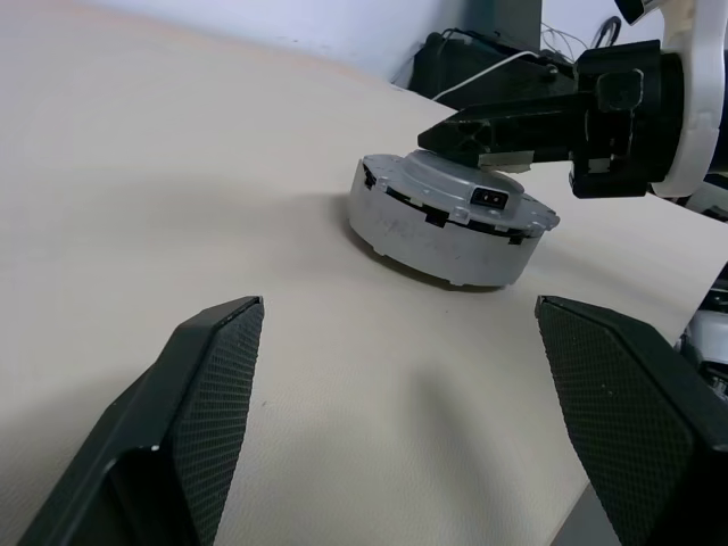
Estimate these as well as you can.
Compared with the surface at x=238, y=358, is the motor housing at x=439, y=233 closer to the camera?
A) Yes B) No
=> B
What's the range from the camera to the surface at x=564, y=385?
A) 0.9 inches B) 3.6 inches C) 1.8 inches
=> B
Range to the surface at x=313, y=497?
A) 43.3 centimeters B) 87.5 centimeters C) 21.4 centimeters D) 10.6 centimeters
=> D
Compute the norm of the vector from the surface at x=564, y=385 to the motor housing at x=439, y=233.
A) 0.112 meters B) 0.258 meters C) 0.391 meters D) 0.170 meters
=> A
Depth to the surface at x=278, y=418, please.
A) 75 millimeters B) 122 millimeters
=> B
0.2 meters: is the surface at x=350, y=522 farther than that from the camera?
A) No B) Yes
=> A
